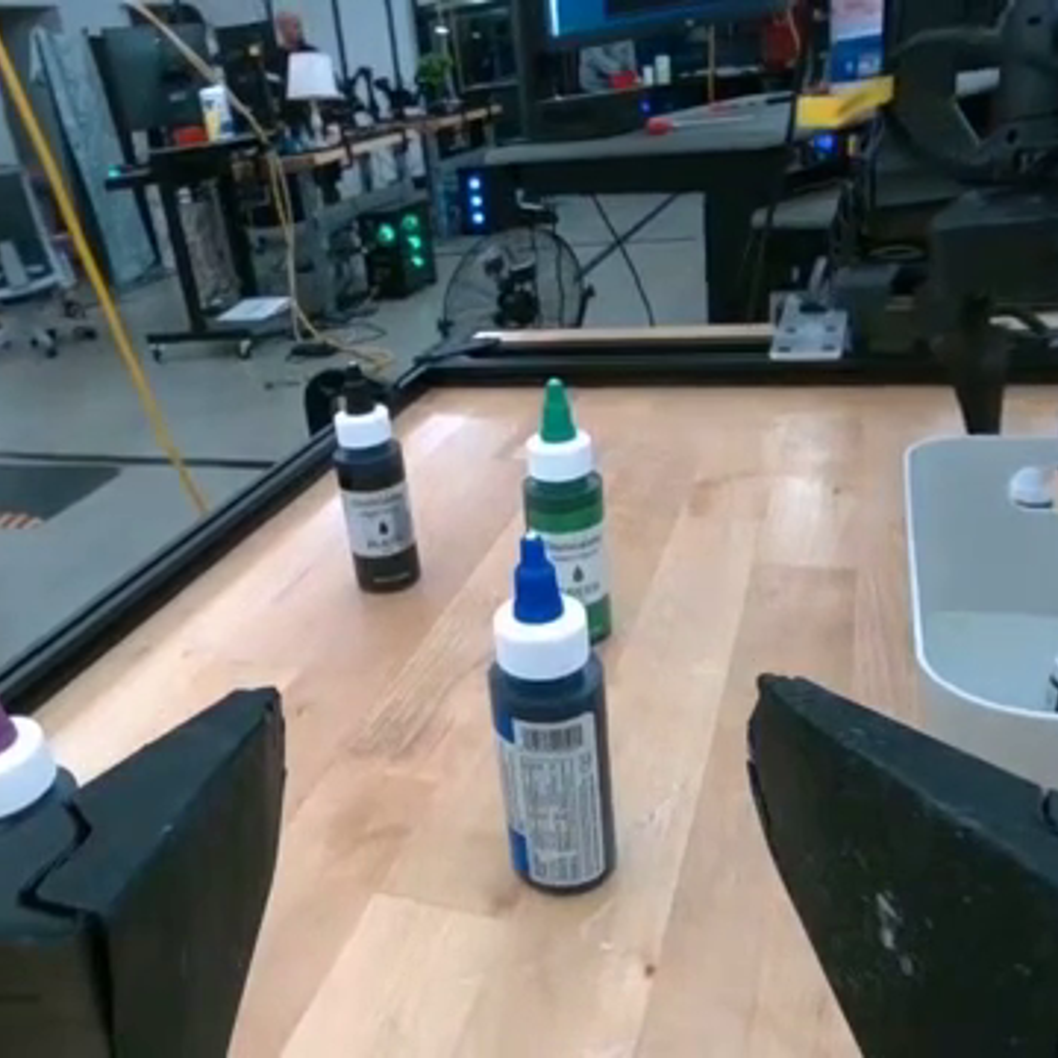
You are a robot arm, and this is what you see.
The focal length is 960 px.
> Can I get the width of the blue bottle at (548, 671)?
approx. 0.03 m
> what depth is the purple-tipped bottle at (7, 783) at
approx. 0.25 m
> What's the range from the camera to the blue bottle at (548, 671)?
approx. 0.27 m
